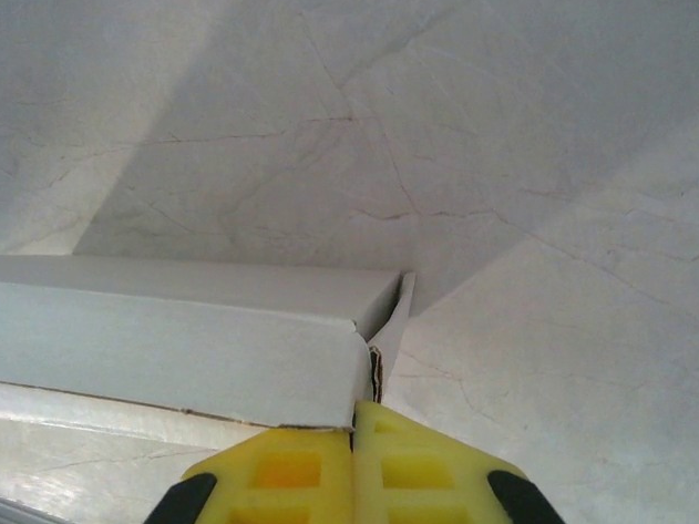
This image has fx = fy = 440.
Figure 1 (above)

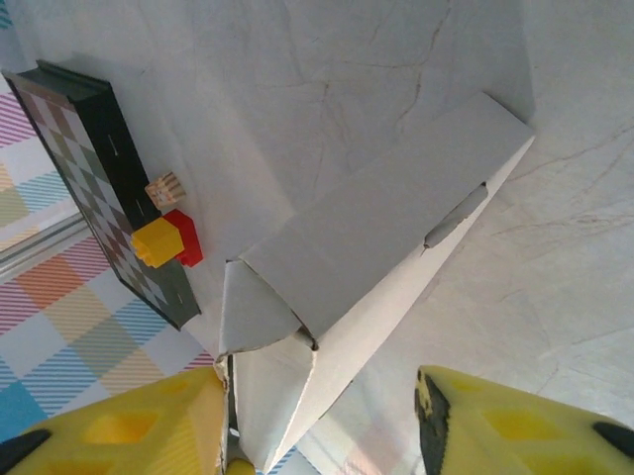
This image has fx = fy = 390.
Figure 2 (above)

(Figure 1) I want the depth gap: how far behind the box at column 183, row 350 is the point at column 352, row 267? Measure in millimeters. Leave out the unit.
135
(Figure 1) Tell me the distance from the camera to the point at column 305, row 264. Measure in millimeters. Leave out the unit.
231
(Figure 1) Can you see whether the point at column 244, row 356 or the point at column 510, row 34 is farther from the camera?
point at column 510, row 34
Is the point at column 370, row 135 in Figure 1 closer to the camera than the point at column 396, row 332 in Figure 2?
yes
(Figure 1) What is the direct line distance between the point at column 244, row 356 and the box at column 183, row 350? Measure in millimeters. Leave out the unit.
14
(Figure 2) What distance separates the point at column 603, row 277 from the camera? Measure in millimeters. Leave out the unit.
169
